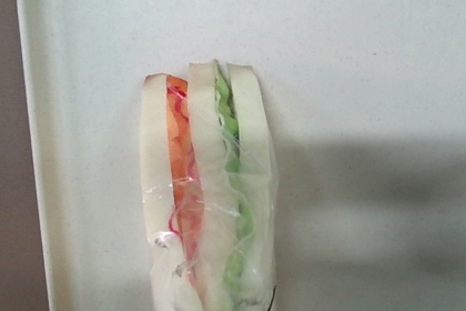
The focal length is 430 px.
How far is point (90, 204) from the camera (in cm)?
20.9
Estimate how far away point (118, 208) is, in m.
0.208
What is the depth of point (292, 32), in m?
0.188
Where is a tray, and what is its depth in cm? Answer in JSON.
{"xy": [422, 17], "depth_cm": 18.2}
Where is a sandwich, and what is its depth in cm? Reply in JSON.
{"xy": [206, 206], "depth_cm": 14.1}
